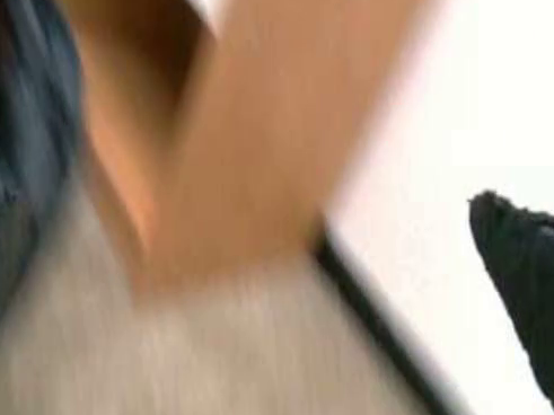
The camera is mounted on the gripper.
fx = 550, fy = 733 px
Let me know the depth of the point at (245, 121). It's roughly 0.590 m from the lens.
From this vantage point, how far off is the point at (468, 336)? Maybe 0.720 m.
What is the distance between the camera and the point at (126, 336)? 0.614 m.
